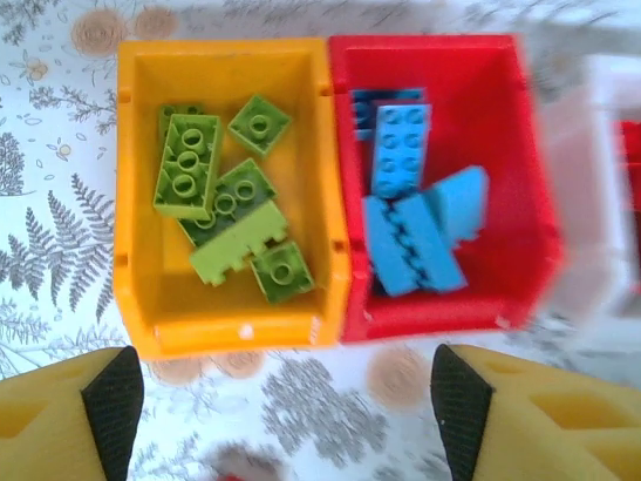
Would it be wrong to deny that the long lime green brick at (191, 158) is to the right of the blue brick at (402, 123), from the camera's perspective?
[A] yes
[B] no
B
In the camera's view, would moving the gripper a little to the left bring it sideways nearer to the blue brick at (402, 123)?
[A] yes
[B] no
B
